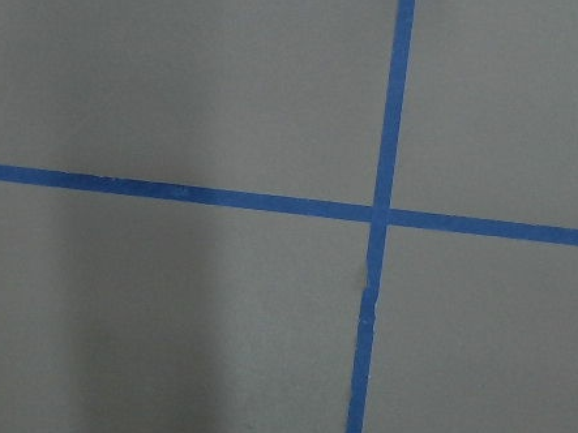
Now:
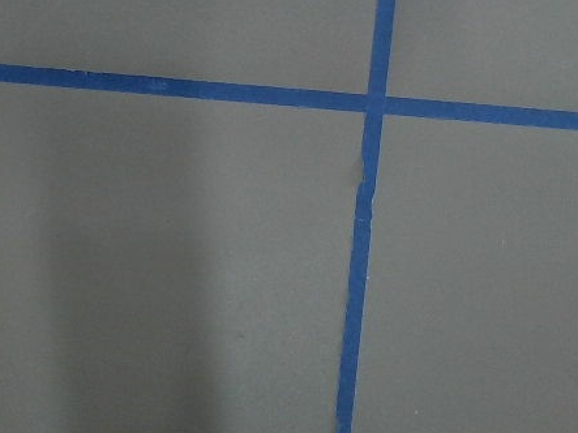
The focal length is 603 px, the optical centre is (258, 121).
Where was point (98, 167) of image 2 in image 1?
[121, 266]
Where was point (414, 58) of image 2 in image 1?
[416, 174]
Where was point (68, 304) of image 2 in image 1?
[88, 393]
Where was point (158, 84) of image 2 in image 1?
[180, 191]
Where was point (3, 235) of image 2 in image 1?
[30, 326]
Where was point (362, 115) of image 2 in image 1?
[367, 225]
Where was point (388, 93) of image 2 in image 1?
[391, 206]
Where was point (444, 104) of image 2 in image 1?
[443, 217]
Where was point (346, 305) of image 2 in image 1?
[349, 402]
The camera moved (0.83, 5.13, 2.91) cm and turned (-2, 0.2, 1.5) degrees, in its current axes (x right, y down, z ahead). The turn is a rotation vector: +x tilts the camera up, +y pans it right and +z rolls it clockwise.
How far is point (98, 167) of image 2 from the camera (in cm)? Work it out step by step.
In image 1: (121, 266)
Lens distortion: small
With the camera's turn undone = (121, 266) rotated by (2, -0.2, -1.5) degrees = (123, 248)
Parallax in y = 248 − 167 = 81 px
Pixels from centre = 248 − 121 = 127 px
Depth = (focal length × move down − pixels from centre × move ahead) ÷ parallax = (603 × 5.13 − 127 × 2.91) ÷ 81 = (3093.39 − 369.57) ÷ 81 = 2723.82 ÷ 81 = 33.6 cm
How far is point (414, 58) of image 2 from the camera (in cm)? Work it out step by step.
In image 1: (416, 174)
Lens distortion: small
With the camera's turn undone = (416, 174) rotated by (2, -0.2, -1.5) degrees = (414, 149)
Parallax in y = 149 − 58 = 91 px
Pixels from centre = 149 − 121 = 28 px
Depth = (focal length × move down − pixels from centre × move ahead) ÷ parallax = (603 × 5.13 − 28 × 2.91) ÷ 91 = (3093.39 − 81.48) ÷ 91 = 3011.91 ÷ 91 = 33.1 cm
